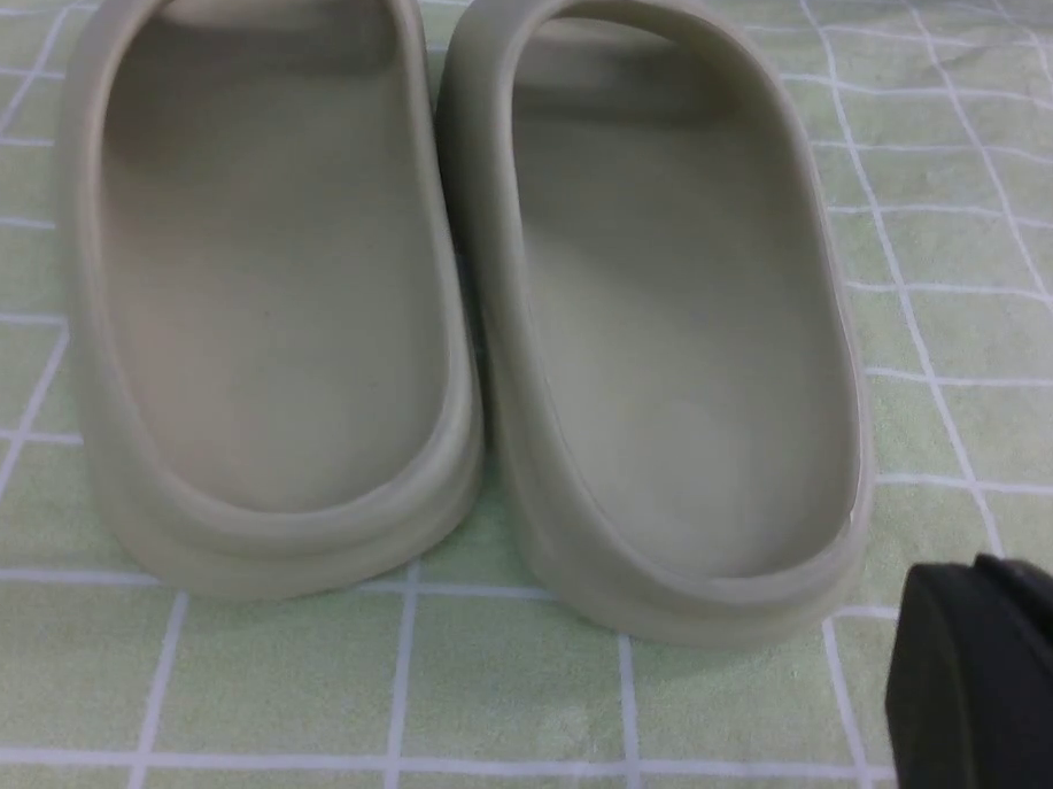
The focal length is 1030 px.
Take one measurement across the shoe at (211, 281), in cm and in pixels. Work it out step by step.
Actual size ≈ 8.5 cm
Opposite edges: (70, 303), (450, 244)
Apparent size = √((450 − 70)² + (303 − 244)²) = 385 px
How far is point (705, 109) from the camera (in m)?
0.313
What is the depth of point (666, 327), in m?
0.279
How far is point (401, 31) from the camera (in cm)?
27.1
